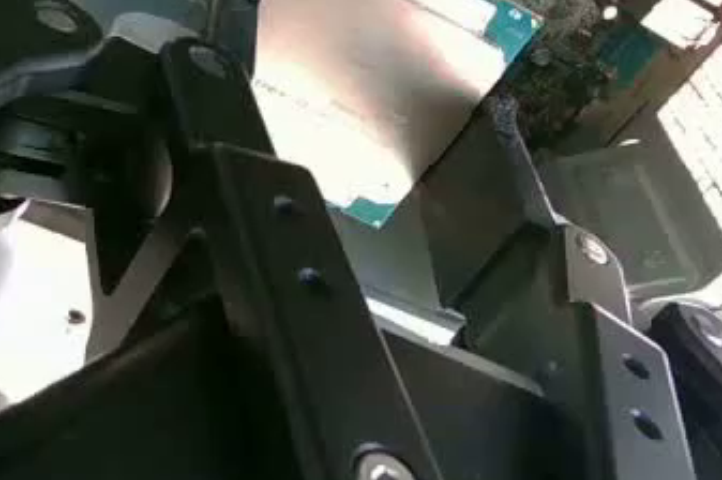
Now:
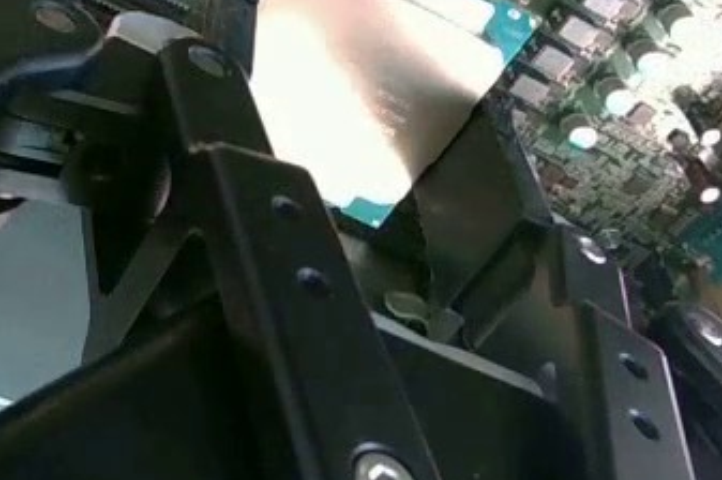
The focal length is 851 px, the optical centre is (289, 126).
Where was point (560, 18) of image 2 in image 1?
out of view
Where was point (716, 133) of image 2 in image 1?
out of view
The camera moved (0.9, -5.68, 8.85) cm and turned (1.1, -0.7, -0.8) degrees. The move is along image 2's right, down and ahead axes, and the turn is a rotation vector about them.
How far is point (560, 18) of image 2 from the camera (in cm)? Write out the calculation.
Match in image 1: out of view, so can't triangulate
Depth: about 22.5 cm
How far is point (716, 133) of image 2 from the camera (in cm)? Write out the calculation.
Match in image 1: out of view, so can't triangulate
Depth: about 23.5 cm
